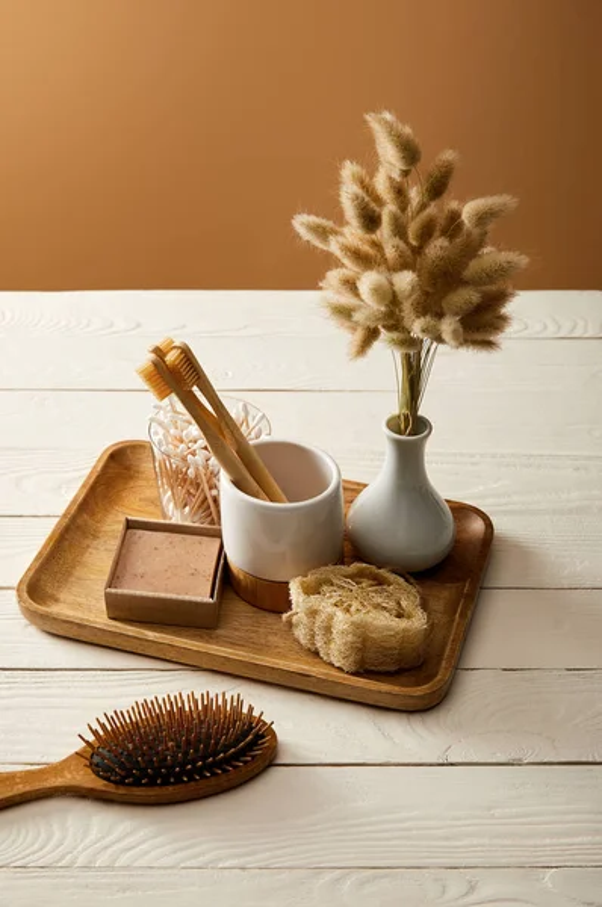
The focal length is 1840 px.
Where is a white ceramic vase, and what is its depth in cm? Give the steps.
Location: (401, 508)
Endpoints: (395, 416), (400, 570)
Span in the image = √((400 - 395)² + (570 - 416)²) = 154 px
Physical span ≈ 10.4 cm
Distance from the camera = focal length · physical span / span in the image = 1840 · 10.4 / 154 = 124.3 cm
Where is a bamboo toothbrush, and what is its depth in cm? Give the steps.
Location: (226, 420)
Endpoints: (167, 337), (282, 502)
Span in the image = √((282 - 167)² + (502 - 337)²) = 201 px
Physical span ≈ 12.9 cm
Distance from the camera = focal length · physical span / span in the image = 1840 · 12.9 / 201 = 118.1 cm
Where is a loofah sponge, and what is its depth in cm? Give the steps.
Location: (359, 619)
Endpoints: (291, 597), (425, 638)
Span in the image = √((425 - 291)² + (638 - 597)²) = 140 px
Physical span ≈ 8.9 cm
Distance from the camera = focal length · physical span / span in the image = 1840 · 8.9 / 140 = 117.0 cm
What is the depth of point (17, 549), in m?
1.304
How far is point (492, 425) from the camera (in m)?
1.459
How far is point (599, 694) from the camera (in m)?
1.173
